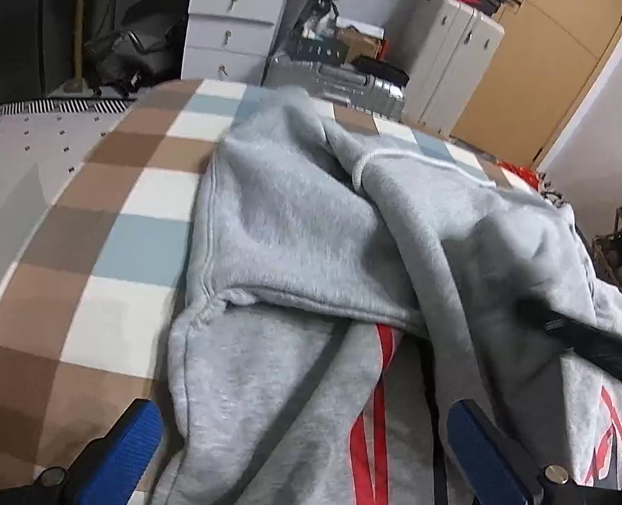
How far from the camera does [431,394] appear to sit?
202mm

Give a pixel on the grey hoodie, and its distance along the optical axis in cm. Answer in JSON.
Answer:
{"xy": [304, 238], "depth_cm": 23.2}

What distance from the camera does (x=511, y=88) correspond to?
1.573m

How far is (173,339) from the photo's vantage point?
16.9 centimetres

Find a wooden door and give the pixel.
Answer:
(562, 41)

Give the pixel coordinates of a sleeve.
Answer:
[467, 283]

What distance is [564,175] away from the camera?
1713mm

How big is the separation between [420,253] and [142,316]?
0.562 ft

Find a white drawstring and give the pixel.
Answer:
[405,154]

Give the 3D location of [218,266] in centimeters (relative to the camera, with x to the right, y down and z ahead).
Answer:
(-5.4, 0.7, 20.2)

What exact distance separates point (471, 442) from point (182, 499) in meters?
0.127

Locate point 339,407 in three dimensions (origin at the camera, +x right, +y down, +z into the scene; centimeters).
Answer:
(1.4, 7.6, 16.1)

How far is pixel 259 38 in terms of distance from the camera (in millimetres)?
1167

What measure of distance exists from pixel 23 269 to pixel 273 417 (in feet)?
0.661

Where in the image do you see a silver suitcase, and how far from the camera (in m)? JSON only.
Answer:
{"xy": [349, 86], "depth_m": 1.081}

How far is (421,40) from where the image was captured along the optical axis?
1210mm

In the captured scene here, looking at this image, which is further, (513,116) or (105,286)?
(513,116)

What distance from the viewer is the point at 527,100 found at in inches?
63.18

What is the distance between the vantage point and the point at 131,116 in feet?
1.150

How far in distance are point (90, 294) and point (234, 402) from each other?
118mm

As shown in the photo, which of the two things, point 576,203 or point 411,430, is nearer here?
point 411,430

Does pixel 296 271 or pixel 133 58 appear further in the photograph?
pixel 133 58
